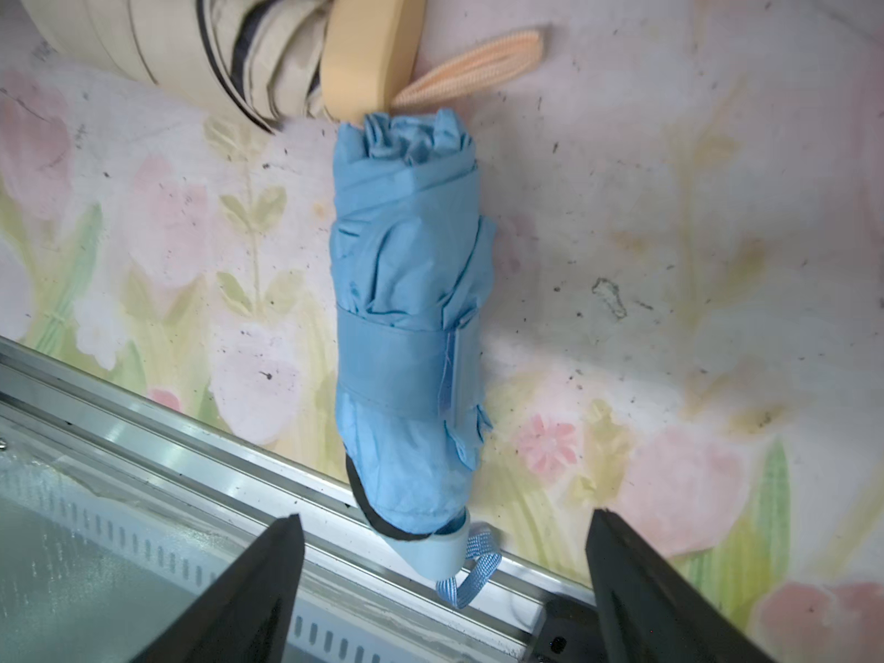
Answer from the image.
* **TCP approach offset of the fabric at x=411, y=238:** 4.3 centimetres
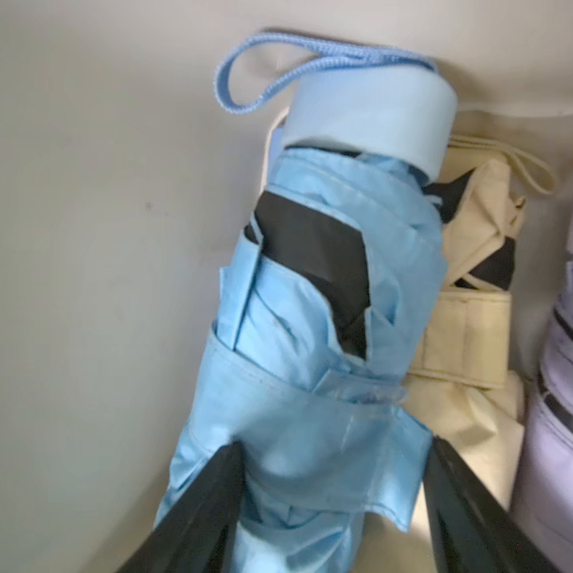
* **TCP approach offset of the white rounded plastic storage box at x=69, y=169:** 2.3 centimetres
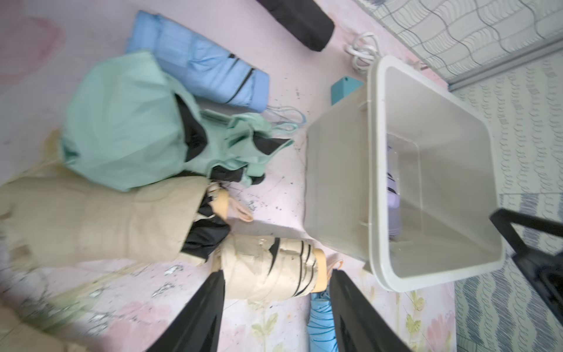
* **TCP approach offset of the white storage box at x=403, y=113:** 23.3 centimetres
